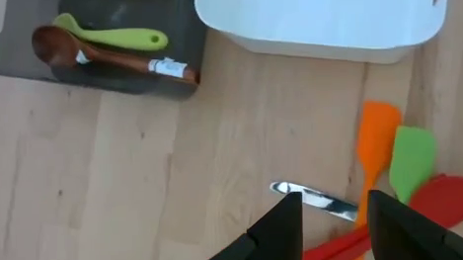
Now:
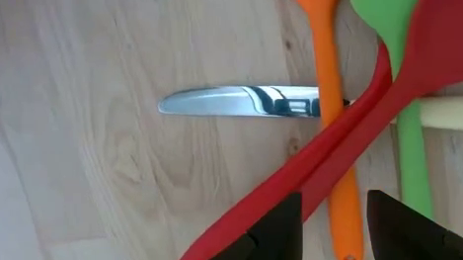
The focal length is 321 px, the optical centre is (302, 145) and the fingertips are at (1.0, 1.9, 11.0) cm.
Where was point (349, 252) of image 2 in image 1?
out of view
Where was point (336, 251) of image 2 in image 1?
out of view
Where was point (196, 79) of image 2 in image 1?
[296, 179]
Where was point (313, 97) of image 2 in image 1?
[354, 211]
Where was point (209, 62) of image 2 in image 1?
[305, 173]
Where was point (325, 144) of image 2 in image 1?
[354, 239]
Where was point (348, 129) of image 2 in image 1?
[368, 235]
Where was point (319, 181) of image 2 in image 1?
[342, 257]
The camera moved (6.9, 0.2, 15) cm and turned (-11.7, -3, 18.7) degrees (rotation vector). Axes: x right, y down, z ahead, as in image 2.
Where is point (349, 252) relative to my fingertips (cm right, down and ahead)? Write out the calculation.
Match in image 1: out of view, so can't triangulate
Estimated depth ≈ 17.8 cm
Right of the camera = (x - centre x) * depth / focal length = (349 - 302) * 17.8 / 321 = 2.6 cm
Down from the camera = (y - centre y) * depth / focal length = (252 - 145) * 17.8 / 321 = 5.9 cm
From the fingertips = (right, down, depth) - fingertips = (2.6, 5.9, 17.8) - (1.0, 1.9, 11.0) = (1.6, 4.0, 6.8) cm
Between the fingers? no
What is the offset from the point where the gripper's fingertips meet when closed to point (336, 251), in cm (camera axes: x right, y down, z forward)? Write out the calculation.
Match in image 1: out of view, so can't triangulate
Estimated depth ≈ 17.9 cm
Right of the camera = (x - centre x) * depth / focal length = (336 - 302) * 17.9 / 321 = 1.9 cm
Down from the camera = (y - centre y) * depth / focal length = (251 - 145) * 17.9 / 321 = 5.9 cm
From the fingertips = (right, down, depth) - fingertips = (1.9, 5.9, 17.9) - (1.0, 1.9, 11.0) = (0.9, 4.0, 6.9) cm
Between the fingers? no
